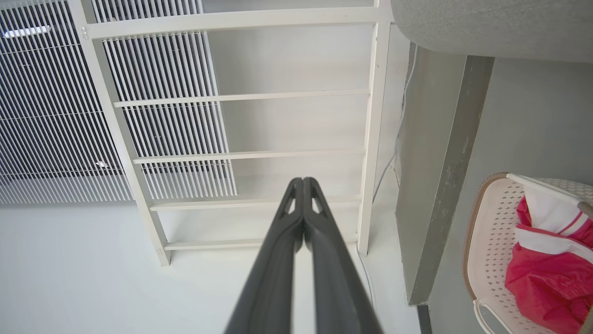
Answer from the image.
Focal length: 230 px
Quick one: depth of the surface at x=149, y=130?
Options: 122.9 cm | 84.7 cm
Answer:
84.7 cm
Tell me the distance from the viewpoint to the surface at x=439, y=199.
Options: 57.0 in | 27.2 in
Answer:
27.2 in
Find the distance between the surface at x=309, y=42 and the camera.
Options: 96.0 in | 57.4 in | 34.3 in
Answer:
34.3 in
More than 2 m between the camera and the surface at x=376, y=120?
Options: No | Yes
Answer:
No
